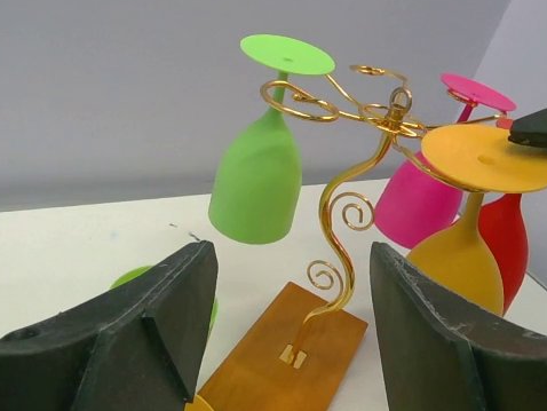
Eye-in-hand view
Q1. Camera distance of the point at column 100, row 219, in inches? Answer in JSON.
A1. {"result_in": 26.3}

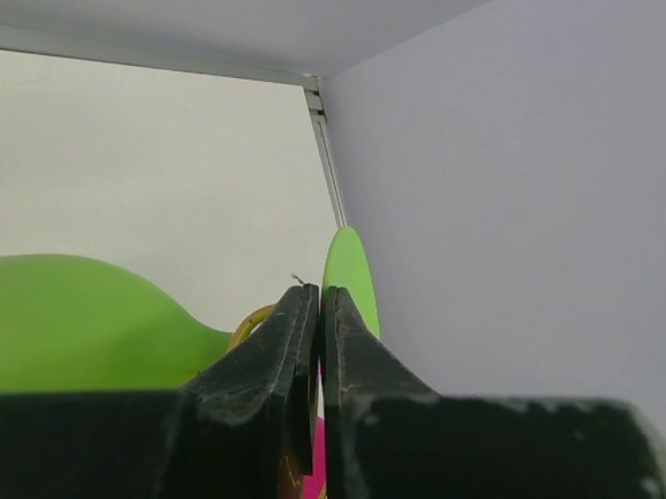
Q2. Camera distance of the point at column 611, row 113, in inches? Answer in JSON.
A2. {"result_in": 22.7}

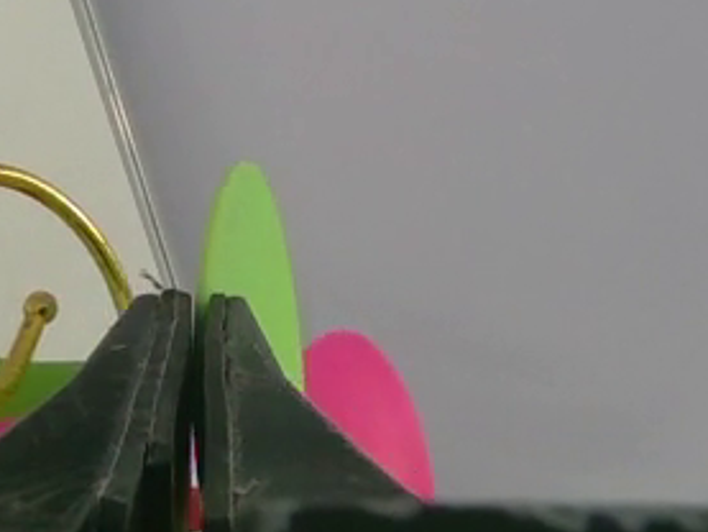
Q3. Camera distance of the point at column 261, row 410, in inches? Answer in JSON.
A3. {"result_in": 3.8}

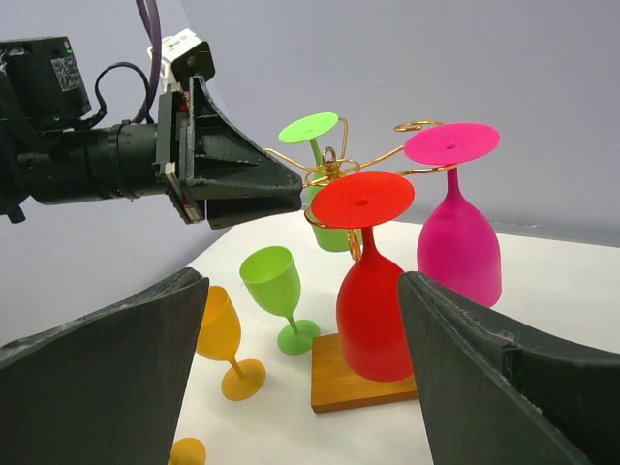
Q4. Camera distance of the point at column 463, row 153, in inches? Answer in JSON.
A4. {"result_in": 11.5}

